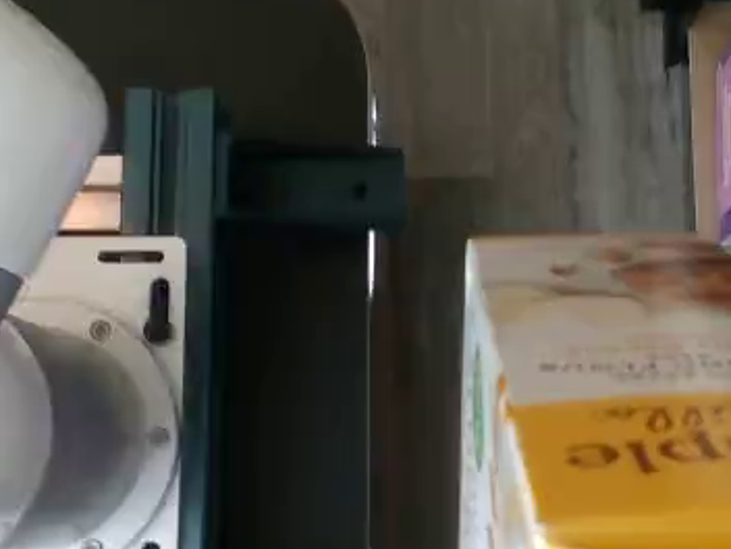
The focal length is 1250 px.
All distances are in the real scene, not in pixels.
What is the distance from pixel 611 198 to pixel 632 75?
0.106m

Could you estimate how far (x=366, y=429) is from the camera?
2.159ft

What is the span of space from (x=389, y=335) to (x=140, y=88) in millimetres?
424

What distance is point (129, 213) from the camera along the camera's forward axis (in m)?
0.614

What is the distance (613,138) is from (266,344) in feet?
1.523

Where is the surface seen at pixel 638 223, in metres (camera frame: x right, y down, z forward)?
(0.222, -0.041, 1.007)

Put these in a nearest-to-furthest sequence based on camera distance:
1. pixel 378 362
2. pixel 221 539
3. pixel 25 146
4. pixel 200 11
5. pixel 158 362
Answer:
pixel 25 146, pixel 158 362, pixel 221 539, pixel 200 11, pixel 378 362

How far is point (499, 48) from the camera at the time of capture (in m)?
1.035

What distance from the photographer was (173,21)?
0.691 m

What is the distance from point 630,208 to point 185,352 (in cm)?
52.0

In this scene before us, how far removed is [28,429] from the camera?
410 millimetres

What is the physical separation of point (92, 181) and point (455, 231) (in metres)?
0.406

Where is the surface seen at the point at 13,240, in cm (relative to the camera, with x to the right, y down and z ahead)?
(-8.8, -0.9, 31.8)

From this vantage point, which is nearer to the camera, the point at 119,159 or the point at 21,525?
the point at 21,525

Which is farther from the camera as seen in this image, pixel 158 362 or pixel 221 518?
pixel 221 518

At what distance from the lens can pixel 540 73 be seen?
1.030 m

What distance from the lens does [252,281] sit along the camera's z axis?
2.183ft

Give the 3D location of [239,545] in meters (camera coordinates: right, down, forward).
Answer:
(-0.064, 0.138, 0.645)

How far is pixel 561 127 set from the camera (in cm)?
102.2

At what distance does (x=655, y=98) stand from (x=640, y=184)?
0.241 ft

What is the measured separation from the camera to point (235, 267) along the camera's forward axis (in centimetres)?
66.4

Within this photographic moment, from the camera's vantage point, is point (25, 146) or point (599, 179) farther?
point (599, 179)

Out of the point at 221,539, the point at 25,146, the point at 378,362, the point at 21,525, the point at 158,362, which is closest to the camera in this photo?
the point at 25,146
